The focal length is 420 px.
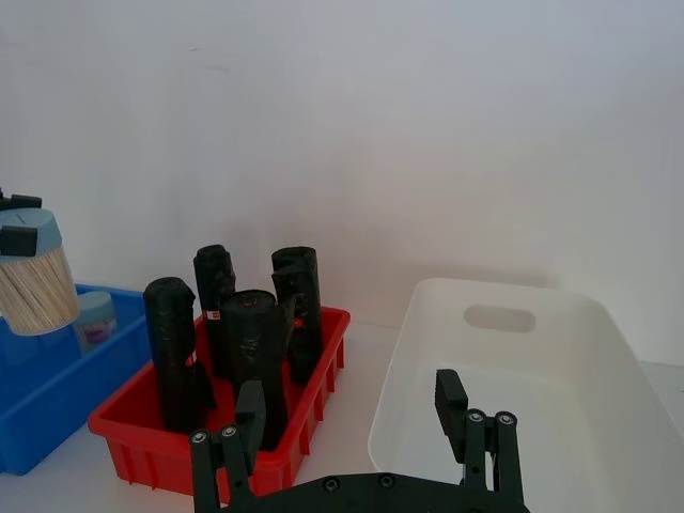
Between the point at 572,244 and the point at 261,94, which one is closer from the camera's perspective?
the point at 572,244

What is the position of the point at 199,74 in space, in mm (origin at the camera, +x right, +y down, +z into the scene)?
(-187, -244, 558)

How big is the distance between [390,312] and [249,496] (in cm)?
50.7

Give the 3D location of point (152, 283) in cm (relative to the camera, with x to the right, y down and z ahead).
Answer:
(-16.7, 2.4, 37.4)

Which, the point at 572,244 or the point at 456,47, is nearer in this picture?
the point at 456,47

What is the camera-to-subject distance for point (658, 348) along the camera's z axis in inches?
20.73

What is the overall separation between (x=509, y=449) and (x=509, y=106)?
435 millimetres

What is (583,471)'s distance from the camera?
0.374 m

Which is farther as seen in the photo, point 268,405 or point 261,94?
point 261,94

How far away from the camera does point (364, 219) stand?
0.570 m

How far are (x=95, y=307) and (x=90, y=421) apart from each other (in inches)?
7.74

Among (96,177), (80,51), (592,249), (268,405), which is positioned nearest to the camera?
(268,405)

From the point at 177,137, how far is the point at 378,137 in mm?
292

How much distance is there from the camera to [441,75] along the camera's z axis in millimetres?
478

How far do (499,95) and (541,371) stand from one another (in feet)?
1.052

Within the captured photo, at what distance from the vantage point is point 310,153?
1.827ft

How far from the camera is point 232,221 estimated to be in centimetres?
63.0

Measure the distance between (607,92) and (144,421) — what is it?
0.578m

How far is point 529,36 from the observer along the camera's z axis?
44.1cm

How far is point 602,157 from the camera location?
1.523 ft

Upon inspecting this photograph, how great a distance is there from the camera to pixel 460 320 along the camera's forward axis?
19.81 inches

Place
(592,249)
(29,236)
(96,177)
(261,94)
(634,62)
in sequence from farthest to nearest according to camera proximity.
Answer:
(96,177) > (261,94) > (592,249) > (634,62) > (29,236)

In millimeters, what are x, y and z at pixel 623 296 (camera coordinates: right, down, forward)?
(350, 49, 514)
